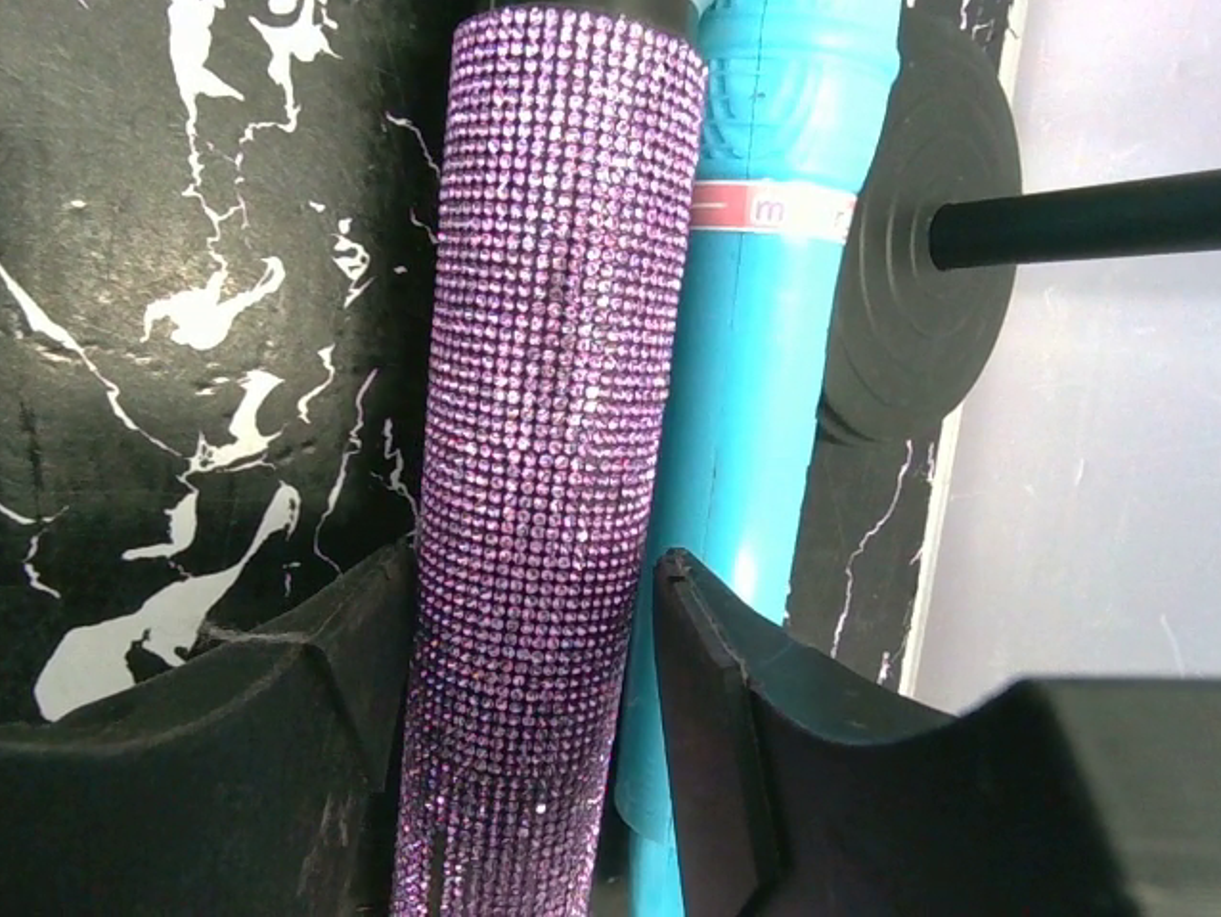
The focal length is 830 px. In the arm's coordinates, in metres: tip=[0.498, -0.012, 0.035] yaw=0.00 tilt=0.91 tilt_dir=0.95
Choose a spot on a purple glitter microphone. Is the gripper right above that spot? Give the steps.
Purple glitter microphone: pixel (554, 381)
Going straight down, the gripper lands at: (528, 564)
Error right in the image ≈ -0.008 m, ignoring height (the point only appears right of the landing spot because of the viewpoint)
Error up in the image ≈ 0.034 m
Image right, in the arm's axes = (cos(yaw), sin(yaw)) = (cos(0.00), sin(0.00)) = (1.000, 0.000)
Image up, in the arm's axes = (-sin(yaw), cos(yaw)) = (0.000, 1.000)
Move = error right × image right + error up × image up = -0.008 × (1.000, 0.000) + 0.034 × (0.000, 1.000) = (-0.008, 0.034) m
New position = tip + move = (0.498, -0.012) + (-0.008, 0.034) = (0.490, 0.022) m
Length of the move = √((-0.008)² + 0.034²) = 0.035 m
Lined up (within 0.02 m)? 0.035 ≥ 0.02, so no
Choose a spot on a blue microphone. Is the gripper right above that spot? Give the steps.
Blue microphone: pixel (764, 343)
Going straight down, the gripper lands at: (528, 564)
Error right in the image ≈ 0.043 m
Error up in the image ≈ 0.038 m
Image right, in the arm's axes = (cos(yaw), sin(yaw)) = (cos(0.00), sin(0.00)) = (1.000, 0.000)
Image up, in the arm's axes = (-sin(yaw), cos(yaw)) = (0.000, 1.000)
Move = error right × image right + error up × image up = 0.043 × (1.000, 0.000) + 0.038 × (0.000, 1.000) = (0.043, 0.038) m
New position = tip + move = (0.498, -0.012) + (0.043, 0.038) = (0.541, 0.026) m
Length of the move = √(0.043² + 0.038²) = 0.057 m
Lined up (within 0.02 m)? 0.057 ≥ 0.02, so no
